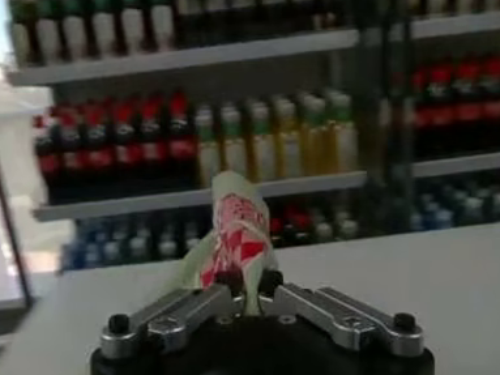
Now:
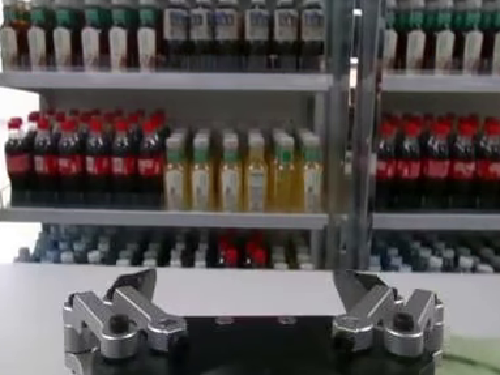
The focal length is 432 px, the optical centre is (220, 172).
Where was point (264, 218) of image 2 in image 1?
[301, 183]
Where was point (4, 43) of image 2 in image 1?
[16, 40]
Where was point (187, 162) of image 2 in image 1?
[218, 138]
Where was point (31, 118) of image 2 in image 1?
[51, 113]
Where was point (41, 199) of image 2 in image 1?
[76, 194]
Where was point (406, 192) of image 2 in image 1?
[441, 138]
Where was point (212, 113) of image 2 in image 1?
[229, 83]
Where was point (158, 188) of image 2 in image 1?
[193, 168]
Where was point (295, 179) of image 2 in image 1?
[328, 141]
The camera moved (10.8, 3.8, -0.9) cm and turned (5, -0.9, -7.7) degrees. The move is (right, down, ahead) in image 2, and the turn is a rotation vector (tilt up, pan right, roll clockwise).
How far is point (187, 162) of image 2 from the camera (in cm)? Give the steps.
Same point in image 1: (218, 138)
Lens distortion: small
Without the rotation = (218, 138) rotated by (-5, 0.9, 7.7) degrees = (227, 176)
Shift in x = 227 - 187 = 40 px
Pixels from centre = 227 - 220 = 7 px
Depth = (focal length * move right - pixels from centre * move ahead) / shift = (432 * 10.8 - 7 * (-0.9)) / 40 = (4665.6 - (-6.3)) / 40 = 4671.9 / 40 = 116.8 cm
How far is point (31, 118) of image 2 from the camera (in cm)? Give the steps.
Same point in image 1: (51, 113)
Lens distortion: small
Without the rotation = (51, 113) rotated by (-5, 0.9, 7.7) degrees = (67, 130)
Shift in x = 67 - 31 = 36 px
Pixels from centre = 67 - 220 = -153 px
Depth = (focal length * move right - pixels from centre * move ahead) / shift = (432 * 10.8 - (-153) * (-0.9)) / 36 = (4665.6 - 137.7) / 36 = 4527.9 / 36 = 125.8 cm
